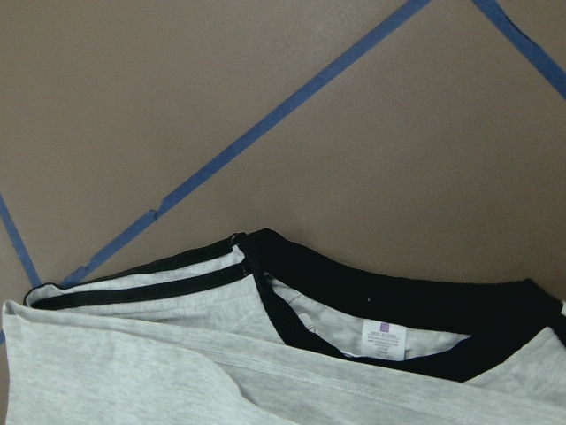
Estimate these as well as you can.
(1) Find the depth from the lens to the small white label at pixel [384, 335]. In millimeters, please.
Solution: 251
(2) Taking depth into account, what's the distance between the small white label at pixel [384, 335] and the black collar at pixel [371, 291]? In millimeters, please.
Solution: 27
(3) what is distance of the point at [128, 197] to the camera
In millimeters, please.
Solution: 321
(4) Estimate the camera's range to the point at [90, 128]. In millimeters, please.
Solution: 340
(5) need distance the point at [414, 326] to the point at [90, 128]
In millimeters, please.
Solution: 292
